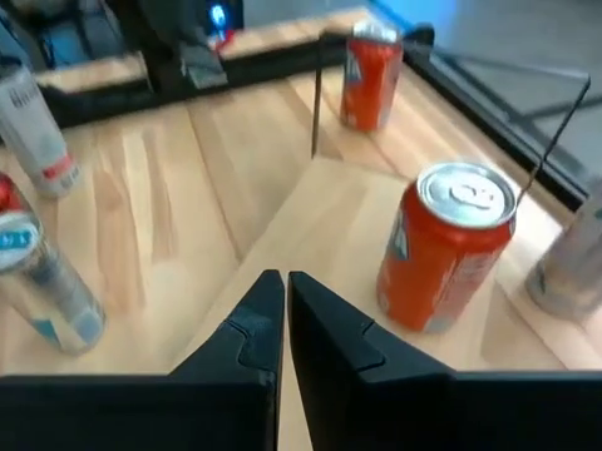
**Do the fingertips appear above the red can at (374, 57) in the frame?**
No

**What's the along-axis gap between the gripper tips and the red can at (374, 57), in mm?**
404 millimeters

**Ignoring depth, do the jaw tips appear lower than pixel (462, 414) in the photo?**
No

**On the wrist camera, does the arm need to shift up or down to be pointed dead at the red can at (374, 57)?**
Up

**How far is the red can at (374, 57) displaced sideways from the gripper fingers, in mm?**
Right: 127 millimeters

